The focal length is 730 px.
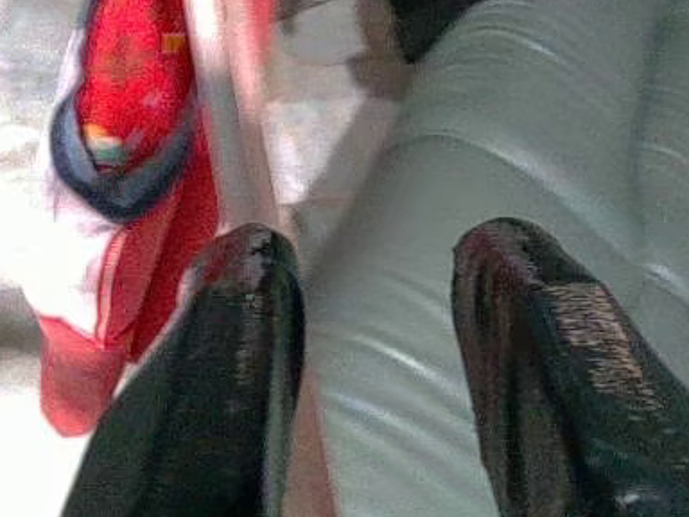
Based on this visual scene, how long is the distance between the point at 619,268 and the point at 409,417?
26.6 centimetres

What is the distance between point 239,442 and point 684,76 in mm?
868

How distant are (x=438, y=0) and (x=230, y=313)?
2.599 feet

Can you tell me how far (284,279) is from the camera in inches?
3.32

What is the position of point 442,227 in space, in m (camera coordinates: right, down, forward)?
(0.079, -0.026, 0.591)

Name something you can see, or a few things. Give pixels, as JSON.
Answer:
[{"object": "pink hanger bar", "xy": [210, 47]}]

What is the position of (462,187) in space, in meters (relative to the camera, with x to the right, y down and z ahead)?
(0.100, -0.061, 0.617)

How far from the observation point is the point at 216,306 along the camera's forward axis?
2.93 inches

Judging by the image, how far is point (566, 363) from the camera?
67 millimetres

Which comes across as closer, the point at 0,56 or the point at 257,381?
the point at 257,381

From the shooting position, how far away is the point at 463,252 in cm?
10.3

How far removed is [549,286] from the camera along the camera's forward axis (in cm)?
7.7

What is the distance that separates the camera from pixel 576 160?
673 mm

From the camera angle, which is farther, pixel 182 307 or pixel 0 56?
pixel 0 56

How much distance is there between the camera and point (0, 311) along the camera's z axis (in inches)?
31.92

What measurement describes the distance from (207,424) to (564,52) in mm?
754

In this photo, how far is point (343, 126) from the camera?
1086 mm

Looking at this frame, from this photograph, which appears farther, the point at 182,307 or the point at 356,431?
the point at 356,431
